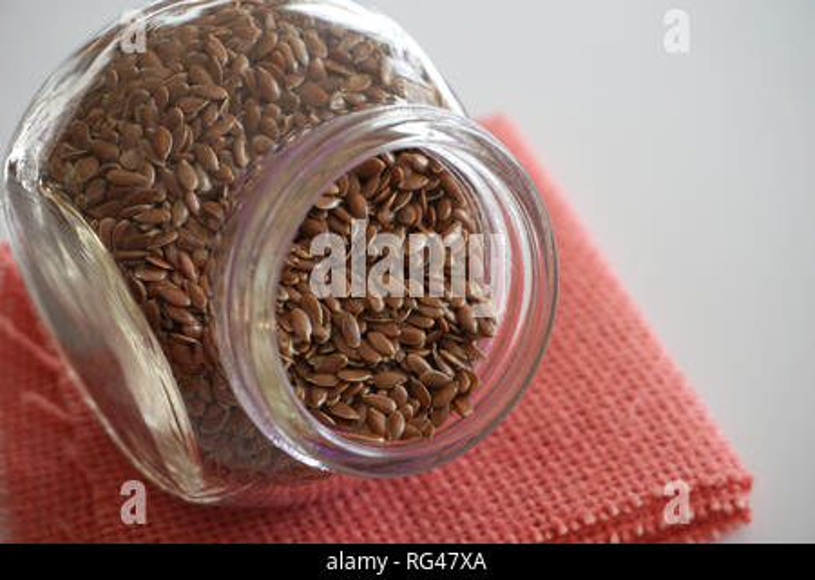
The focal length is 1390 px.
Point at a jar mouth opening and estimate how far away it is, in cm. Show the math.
Location: (281, 229)
Edges: (281, 446), (484, 131)
Size in pixels = √((484 - 281)² + (446 - 131)²) = 375 px
Actual size ≈ 5.1 cm
Distance = focal length × actual size / size in pixels = 1390 × 5.1 / 375 = 18.9 cm
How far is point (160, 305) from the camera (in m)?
0.193
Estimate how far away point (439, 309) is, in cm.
19.8
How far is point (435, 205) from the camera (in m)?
0.201
